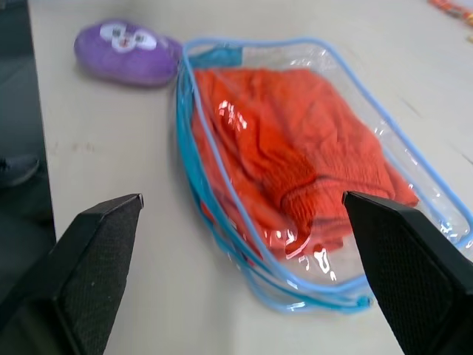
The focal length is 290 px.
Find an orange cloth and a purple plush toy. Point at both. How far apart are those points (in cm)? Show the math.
Orange cloth: pixel (294, 147), depth ≈ 22.1 cm
Purple plush toy: pixel (120, 51), depth ≈ 26.3 cm
Gap across the image ≈ 17.4 cm
Depth gap = 26.3 - 22.1 = 4.2 cm
Straight-line distance = √(gap across the image² + depth gap²) = √(17.4² + 4.2²) = 17.9 cm
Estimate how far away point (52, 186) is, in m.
0.210
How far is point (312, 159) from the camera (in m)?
0.214
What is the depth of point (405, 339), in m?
0.069
